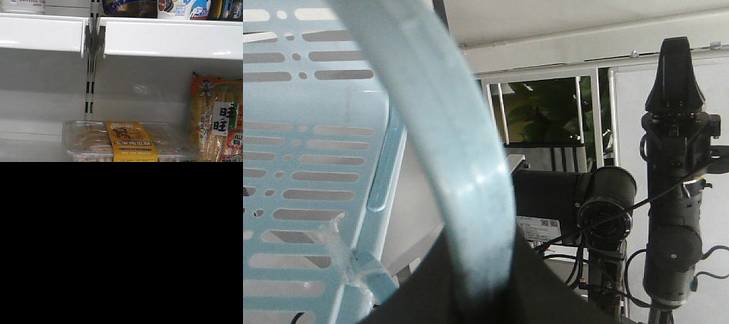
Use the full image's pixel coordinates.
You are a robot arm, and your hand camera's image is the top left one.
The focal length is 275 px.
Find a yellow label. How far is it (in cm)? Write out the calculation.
Position in the image: (131, 156)
Endpoints: (113, 158), (157, 153)
Apparent size = √((157 - 113)² + (158 - 153)²) = 44 px
True size ≈ 7.1 cm
Distance = focal length · true size / apparent size = 275 · 7.1 / 44 = 44.4 cm
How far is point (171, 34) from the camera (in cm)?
23.4
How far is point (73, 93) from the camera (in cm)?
64.2
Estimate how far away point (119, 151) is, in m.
0.447
